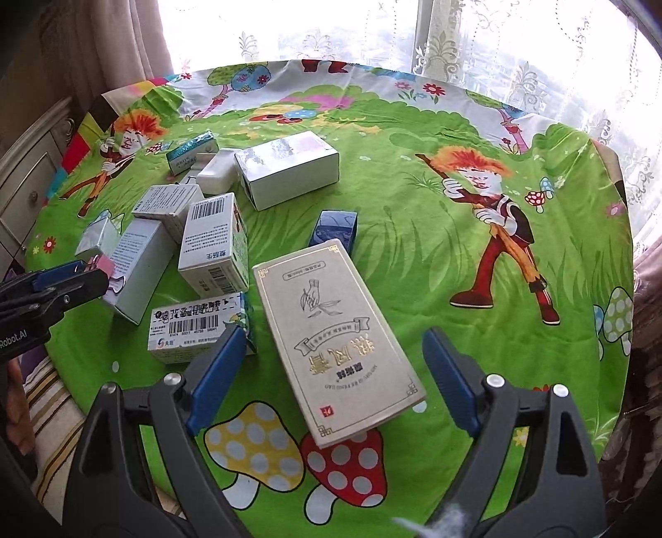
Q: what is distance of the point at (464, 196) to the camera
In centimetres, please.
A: It's roughly 24.4 cm from the lens.
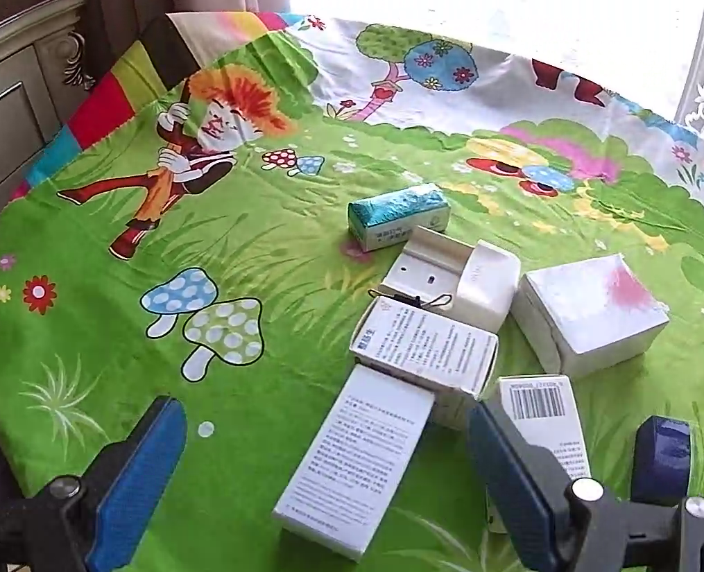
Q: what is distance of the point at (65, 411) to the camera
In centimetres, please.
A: It's roughly 20.9 cm from the lens.
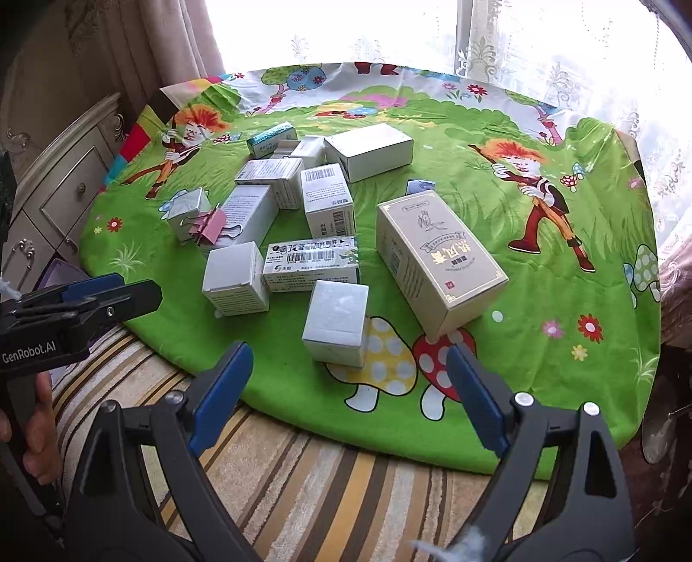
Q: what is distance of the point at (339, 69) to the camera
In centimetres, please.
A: It's roughly 49.8 cm from the lens.
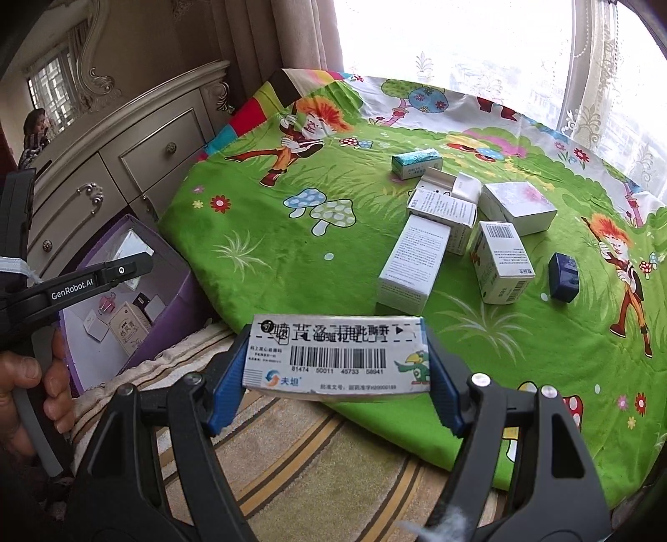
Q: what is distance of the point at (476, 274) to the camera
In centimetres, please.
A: It's roughly 22.6 cm from the lens.
